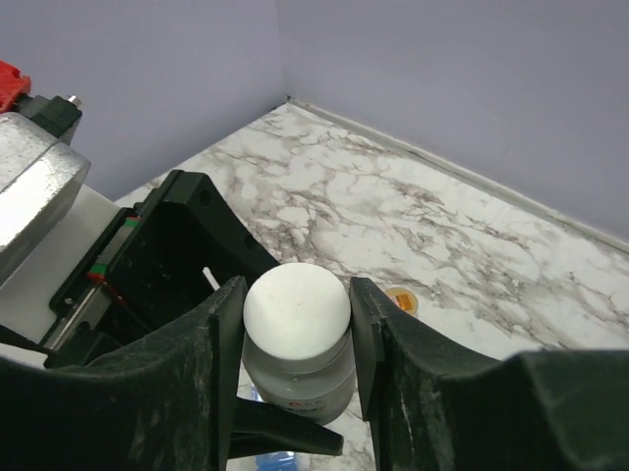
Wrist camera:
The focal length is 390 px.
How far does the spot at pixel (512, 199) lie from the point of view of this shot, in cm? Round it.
64 cm or so.

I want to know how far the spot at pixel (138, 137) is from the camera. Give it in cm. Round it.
The camera is 69 cm from the spot at pixel (138, 137).

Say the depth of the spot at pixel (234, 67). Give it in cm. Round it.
Maybe 77 cm.

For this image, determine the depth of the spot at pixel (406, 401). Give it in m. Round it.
Around 0.07 m.

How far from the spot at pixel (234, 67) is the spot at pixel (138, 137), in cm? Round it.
Close to 24 cm.

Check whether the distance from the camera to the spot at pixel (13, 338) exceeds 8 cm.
Yes

